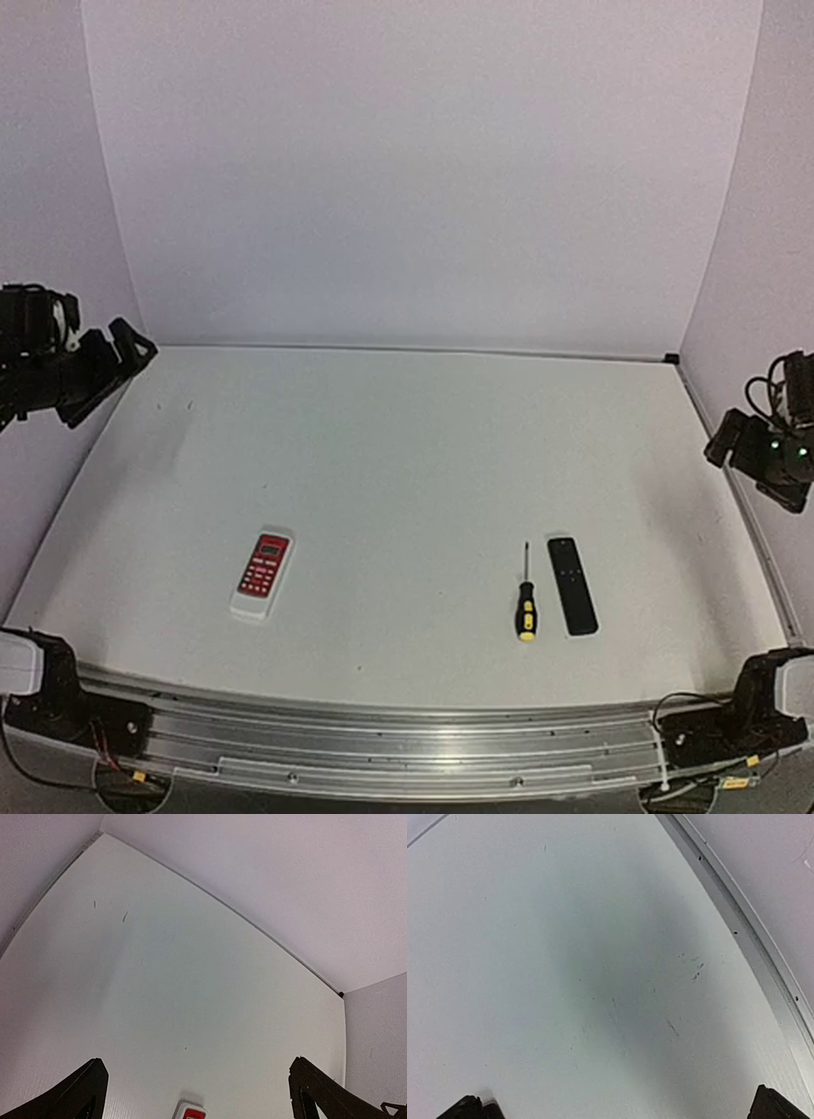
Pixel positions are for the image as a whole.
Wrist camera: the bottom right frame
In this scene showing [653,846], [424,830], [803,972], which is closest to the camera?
[803,972]

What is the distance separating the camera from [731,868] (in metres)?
0.281

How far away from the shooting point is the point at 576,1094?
0.287 m

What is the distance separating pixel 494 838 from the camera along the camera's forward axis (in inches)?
15.21

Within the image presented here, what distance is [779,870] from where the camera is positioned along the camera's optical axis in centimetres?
20.9

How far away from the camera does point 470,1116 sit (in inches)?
3.16

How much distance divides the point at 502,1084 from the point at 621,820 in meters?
0.335

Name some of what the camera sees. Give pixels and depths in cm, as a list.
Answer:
- metal rail [758,961]: 27.0 cm

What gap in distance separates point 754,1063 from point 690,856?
22.1 centimetres

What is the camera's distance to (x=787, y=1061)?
0.245m

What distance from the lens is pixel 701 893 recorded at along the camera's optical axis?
298 mm

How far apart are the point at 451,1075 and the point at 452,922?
0.199 metres

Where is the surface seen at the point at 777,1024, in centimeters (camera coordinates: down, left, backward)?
(5.4, -15.6, -25.4)

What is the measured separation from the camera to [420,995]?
14.28 inches

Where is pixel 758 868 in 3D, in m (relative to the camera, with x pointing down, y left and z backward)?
(-0.086, -0.128, -0.237)

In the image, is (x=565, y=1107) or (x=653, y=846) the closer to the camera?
(x=565, y=1107)

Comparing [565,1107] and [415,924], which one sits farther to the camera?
[415,924]

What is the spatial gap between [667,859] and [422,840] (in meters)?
0.423
